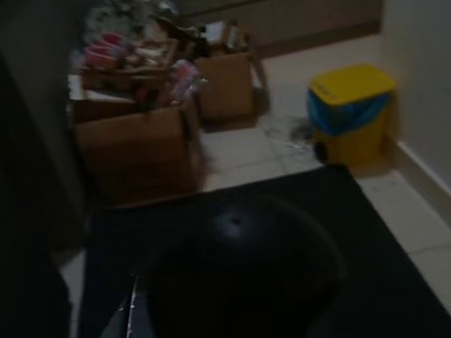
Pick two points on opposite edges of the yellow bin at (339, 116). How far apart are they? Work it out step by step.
Physical span ≈ 25.0 cm
Endpoints: (308, 116), (397, 116)
Span in pixels = 397 − 308 = 89 px
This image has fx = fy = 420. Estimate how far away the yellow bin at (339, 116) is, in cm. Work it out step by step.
Depth = focal length × physical span ÷ span in pixels = 420 × 25.0 ÷ 89 = 118.0 cm
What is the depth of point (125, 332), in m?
0.081
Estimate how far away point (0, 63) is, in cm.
92.0
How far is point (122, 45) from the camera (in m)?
1.304
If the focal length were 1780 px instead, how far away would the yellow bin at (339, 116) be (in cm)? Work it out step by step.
Depth = focal length × physical span ÷ span in pixels = 1780 × 25.0 ÷ 89 = 500.0 cm
